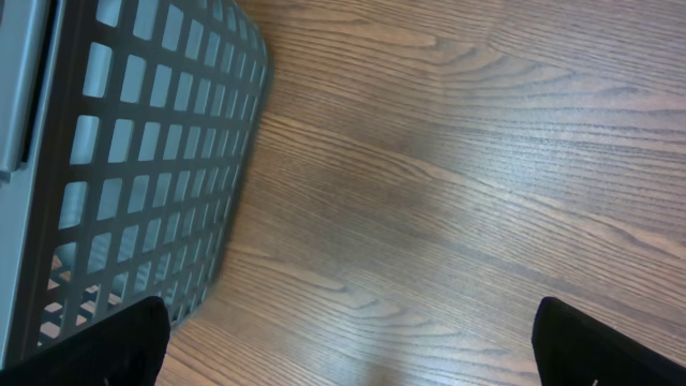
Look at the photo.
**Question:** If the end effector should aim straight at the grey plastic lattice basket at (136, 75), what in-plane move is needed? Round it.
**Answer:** Correction is 5 inches left and 2 inches up.

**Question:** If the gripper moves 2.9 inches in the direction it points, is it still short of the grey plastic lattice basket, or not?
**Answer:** yes

